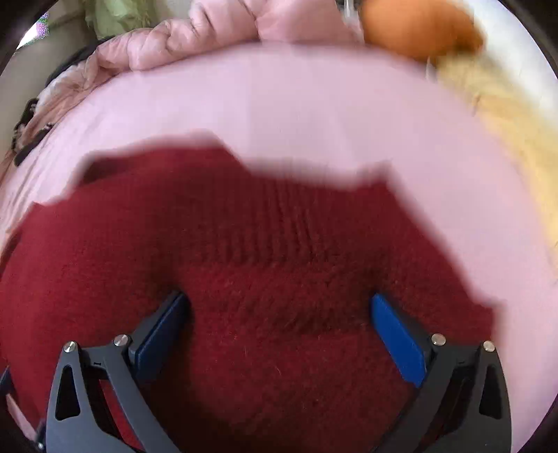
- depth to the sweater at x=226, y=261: 11 cm
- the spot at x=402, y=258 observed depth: 11 cm
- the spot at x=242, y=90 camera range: 25 cm
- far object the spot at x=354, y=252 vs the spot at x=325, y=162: the spot at x=325, y=162
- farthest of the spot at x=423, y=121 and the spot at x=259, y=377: the spot at x=423, y=121
